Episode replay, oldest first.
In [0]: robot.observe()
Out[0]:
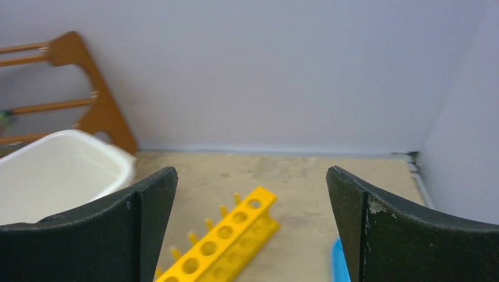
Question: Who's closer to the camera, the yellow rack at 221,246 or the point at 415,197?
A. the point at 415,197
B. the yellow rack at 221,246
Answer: B. the yellow rack at 221,246

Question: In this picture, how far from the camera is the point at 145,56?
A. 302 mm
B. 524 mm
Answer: B. 524 mm

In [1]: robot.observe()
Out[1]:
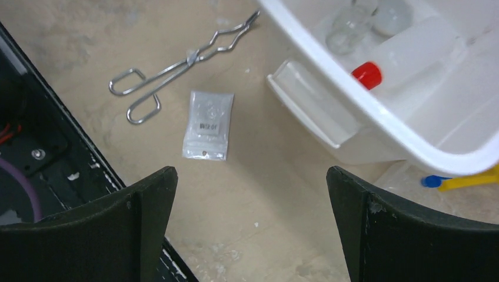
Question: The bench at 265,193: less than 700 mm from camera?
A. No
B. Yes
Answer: B. Yes

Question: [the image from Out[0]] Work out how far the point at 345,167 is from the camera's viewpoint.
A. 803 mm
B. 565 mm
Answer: B. 565 mm

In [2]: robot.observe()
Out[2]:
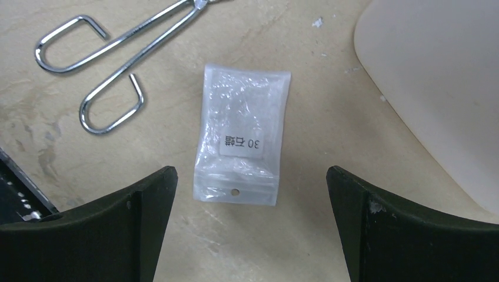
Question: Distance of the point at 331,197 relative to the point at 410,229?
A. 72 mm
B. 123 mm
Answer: A. 72 mm

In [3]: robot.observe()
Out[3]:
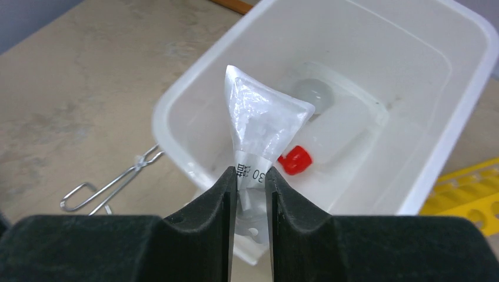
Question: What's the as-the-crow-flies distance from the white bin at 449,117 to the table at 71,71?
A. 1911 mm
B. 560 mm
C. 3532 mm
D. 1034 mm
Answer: B. 560 mm

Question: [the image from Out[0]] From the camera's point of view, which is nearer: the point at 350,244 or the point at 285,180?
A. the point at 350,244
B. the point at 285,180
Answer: A. the point at 350,244

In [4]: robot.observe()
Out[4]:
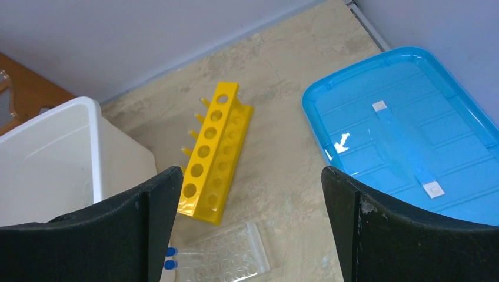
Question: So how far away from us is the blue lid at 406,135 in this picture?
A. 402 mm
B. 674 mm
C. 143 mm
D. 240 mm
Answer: A. 402 mm

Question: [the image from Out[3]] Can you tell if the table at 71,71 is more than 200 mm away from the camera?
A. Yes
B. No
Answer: A. Yes

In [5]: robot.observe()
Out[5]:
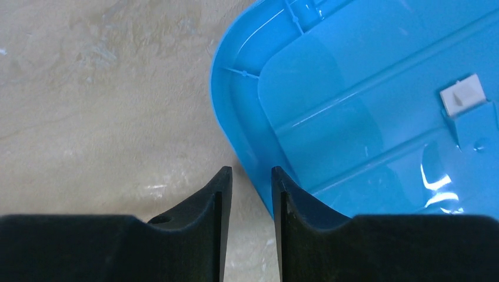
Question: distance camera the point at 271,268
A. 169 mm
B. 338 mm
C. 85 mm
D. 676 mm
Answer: A. 169 mm

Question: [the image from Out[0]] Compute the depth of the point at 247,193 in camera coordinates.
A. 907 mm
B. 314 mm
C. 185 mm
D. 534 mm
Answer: D. 534 mm

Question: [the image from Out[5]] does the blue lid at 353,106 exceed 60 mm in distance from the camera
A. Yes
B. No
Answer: A. Yes

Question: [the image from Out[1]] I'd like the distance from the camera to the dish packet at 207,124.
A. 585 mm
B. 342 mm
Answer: B. 342 mm

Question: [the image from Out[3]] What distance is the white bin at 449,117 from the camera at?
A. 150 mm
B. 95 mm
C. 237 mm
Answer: C. 237 mm

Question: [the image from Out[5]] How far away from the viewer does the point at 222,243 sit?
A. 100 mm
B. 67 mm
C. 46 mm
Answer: A. 100 mm

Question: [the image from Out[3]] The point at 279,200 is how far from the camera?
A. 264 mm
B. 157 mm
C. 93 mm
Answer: C. 93 mm

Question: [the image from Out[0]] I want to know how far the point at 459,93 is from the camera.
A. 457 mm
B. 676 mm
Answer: A. 457 mm

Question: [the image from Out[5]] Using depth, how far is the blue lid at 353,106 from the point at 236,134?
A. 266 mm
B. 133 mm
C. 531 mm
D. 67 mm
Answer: D. 67 mm

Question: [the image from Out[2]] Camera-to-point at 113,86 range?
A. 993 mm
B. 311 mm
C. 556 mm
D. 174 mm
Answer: D. 174 mm

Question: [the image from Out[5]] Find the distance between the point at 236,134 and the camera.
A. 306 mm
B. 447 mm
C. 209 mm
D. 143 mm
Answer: D. 143 mm

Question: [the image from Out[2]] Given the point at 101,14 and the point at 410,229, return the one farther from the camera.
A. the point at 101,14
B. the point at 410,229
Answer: A. the point at 101,14

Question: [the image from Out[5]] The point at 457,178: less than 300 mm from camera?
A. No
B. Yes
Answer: B. Yes

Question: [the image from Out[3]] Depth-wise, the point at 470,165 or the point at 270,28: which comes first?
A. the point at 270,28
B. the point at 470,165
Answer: A. the point at 270,28

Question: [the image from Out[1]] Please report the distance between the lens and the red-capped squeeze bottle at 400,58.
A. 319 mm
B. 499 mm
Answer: A. 319 mm

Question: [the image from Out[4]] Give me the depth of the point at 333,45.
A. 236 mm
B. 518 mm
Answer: B. 518 mm

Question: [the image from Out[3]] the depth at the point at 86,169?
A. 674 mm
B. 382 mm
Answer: B. 382 mm

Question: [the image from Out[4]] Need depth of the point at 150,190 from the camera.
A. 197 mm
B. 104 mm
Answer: B. 104 mm

